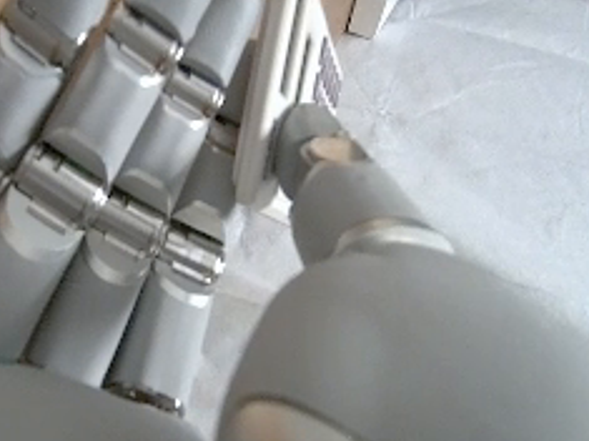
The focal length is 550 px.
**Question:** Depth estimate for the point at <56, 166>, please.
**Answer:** 3.6 in

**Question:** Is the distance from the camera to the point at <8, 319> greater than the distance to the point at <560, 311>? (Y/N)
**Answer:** N

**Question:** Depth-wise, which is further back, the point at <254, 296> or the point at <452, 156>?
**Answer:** the point at <452, 156>

